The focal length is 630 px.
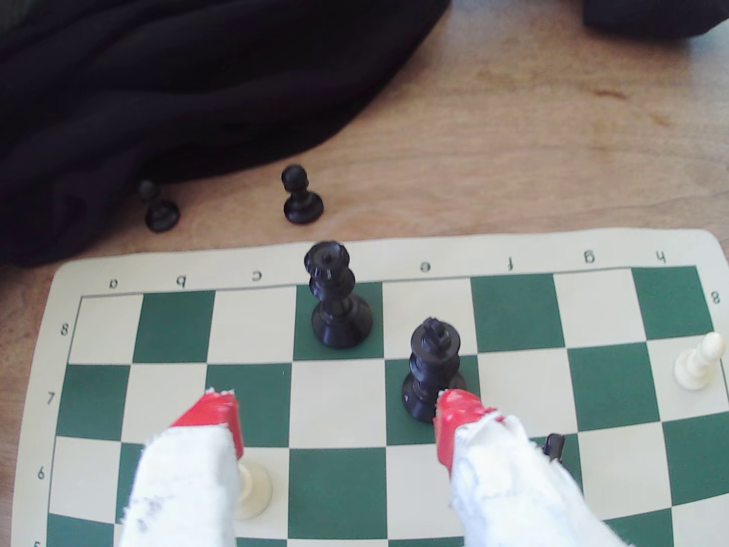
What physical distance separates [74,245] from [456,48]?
0.25 metres

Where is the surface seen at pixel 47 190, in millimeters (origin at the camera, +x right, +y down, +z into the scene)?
(-157, -42, 269)

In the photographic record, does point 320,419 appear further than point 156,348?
No

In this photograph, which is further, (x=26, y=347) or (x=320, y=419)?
(x=26, y=347)

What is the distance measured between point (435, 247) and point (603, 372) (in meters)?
0.09

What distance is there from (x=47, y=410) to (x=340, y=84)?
0.22 metres

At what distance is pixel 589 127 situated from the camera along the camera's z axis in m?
0.31

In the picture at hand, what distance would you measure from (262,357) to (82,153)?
0.13 metres

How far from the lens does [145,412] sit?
244 mm

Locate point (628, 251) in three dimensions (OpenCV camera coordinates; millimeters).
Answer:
(122, -11, 267)

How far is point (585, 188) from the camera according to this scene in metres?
0.29

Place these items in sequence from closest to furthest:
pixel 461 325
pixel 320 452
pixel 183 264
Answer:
pixel 320 452
pixel 461 325
pixel 183 264

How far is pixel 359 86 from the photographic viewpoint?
12.72 inches

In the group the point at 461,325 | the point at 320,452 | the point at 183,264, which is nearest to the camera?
the point at 320,452

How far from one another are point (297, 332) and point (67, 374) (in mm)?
113

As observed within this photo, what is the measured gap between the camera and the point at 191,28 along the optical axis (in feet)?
0.89

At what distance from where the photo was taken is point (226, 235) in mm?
292

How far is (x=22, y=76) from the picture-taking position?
0.24m

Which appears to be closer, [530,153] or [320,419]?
[320,419]

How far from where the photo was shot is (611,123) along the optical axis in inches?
12.43

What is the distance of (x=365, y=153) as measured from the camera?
314mm

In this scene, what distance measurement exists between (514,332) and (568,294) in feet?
0.10

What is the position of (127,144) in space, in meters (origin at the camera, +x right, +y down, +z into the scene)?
(-0.112, -0.062, 0.270)
